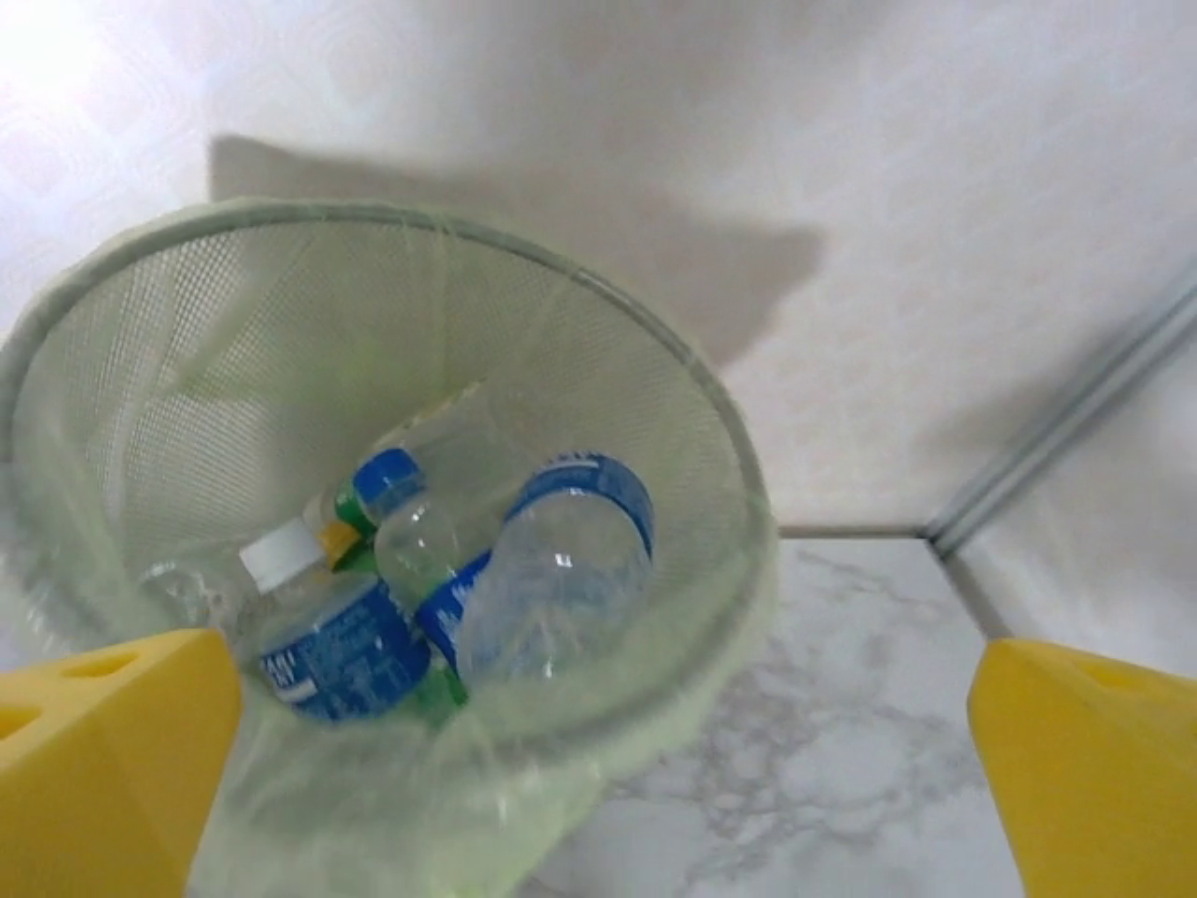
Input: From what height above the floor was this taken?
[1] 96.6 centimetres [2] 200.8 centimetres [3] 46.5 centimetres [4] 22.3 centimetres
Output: [3] 46.5 centimetres
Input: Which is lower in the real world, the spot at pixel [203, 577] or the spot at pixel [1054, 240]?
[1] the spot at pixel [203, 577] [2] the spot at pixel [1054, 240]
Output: [1] the spot at pixel [203, 577]
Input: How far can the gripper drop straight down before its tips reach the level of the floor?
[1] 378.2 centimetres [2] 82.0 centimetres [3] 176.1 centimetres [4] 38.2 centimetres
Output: [4] 38.2 centimetres
